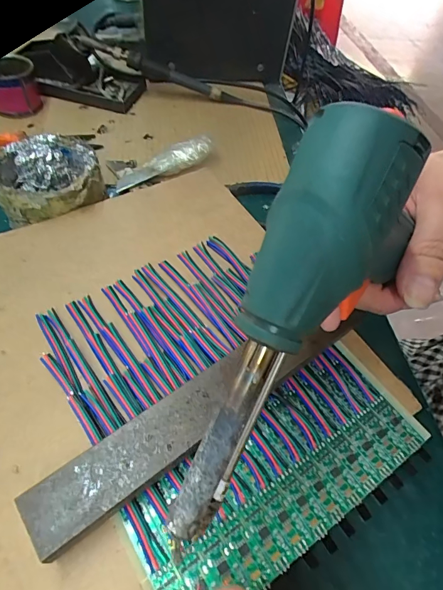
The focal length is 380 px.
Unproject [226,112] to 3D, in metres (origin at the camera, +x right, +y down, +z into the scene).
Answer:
(0.006, -0.233, 0.479)

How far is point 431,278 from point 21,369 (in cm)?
22.9

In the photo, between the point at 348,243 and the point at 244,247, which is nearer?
the point at 348,243

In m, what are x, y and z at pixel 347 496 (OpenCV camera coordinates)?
(0.065, 0.103, 0.192)

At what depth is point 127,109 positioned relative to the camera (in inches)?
18.37

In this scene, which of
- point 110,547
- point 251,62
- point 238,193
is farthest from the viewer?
point 251,62

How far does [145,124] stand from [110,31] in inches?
9.44

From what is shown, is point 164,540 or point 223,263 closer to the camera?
point 164,540

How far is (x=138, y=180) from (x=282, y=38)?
0.448 m

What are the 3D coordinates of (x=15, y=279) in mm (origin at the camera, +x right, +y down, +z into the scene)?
(-146, -11, 266)

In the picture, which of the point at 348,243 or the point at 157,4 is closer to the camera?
the point at 348,243

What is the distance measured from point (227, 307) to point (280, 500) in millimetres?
117

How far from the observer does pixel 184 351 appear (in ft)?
0.766

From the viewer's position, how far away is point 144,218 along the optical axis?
0.308 metres

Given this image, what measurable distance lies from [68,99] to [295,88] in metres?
1.564

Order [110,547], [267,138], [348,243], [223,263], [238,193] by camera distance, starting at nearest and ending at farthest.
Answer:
[348,243], [110,547], [223,263], [238,193], [267,138]

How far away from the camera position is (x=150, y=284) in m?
0.263

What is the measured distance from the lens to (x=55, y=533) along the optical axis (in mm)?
161

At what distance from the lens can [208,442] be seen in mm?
144

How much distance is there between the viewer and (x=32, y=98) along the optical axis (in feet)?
1.433

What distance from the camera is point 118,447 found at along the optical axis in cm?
18.2

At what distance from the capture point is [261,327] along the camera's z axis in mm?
131

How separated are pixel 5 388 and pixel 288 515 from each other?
0.171 meters
